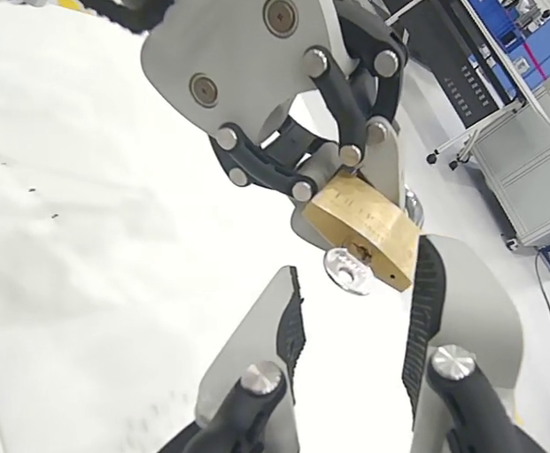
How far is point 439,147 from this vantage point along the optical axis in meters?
2.676

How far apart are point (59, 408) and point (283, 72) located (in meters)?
0.229

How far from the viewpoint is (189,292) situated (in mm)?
340

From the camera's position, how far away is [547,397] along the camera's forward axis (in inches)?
79.74

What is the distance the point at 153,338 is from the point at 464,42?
2.939m

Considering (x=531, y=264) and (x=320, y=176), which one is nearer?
(x=320, y=176)

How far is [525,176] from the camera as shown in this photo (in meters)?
2.651

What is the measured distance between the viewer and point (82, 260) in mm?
309

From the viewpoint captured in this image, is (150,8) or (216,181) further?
(216,181)

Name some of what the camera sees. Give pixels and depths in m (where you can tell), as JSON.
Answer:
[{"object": "key", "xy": [349, 267]}, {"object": "lock", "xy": [367, 226], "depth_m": 0.146}]

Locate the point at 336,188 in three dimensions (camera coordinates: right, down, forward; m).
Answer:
(0.025, -0.014, 0.158)

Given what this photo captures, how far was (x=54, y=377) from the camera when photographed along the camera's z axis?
25.8 cm

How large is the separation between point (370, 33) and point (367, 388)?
1.100 feet

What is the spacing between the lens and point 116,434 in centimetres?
25.6

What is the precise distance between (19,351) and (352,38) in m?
0.250

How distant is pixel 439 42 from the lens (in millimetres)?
2749

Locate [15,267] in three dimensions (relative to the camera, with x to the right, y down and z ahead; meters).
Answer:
(-0.163, 0.026, 0.283)

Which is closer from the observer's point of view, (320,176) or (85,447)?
(320,176)
